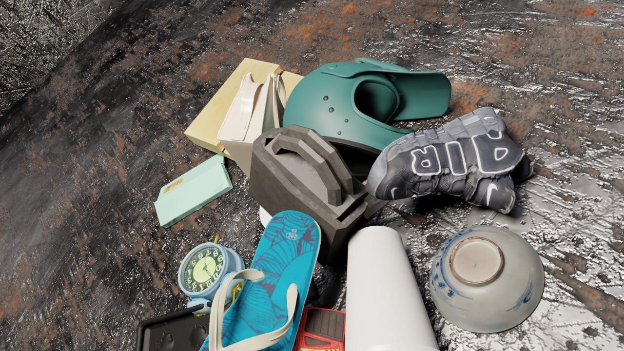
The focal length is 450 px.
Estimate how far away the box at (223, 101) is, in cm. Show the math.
Edge pixels: (276, 64), (205, 149)
Real size parallel to the image plane ~ 25.3 cm
Size in pixels = sqrt((276 - 205)**2 + (149 - 64)**2) = 111 px
Distance = focal length * real size / size in pixels = 450 * 25.3 / 111 = 102.6 cm
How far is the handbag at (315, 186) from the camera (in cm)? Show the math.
Edge pixels: (257, 138), (353, 230)
Real size parallel to the image plane ~ 20.1 cm
Size in pixels = sqrt((353 - 257)**2 + (230 - 138)**2) = 133 px
Distance = focal length * real size / size in pixels = 450 * 20.1 / 133 = 68.0 cm
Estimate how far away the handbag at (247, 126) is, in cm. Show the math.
Edge pixels: (277, 72), (236, 163)
Real size parallel to the image plane ~ 18.8 cm
Size in pixels = sqrt((277 - 236)**2 + (163 - 72)**2) = 100 px
Distance = focal length * real size / size in pixels = 450 * 18.8 / 100 = 84.6 cm
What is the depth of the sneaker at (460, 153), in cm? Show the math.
Edge pixels: (378, 155), (534, 173)
Real size parallel to the image plane ~ 22.1 cm
Size in pixels = sqrt((534 - 378)**2 + (173 - 155)**2) = 157 px
Distance = focal length * real size / size in pixels = 450 * 22.1 / 157 = 63.3 cm
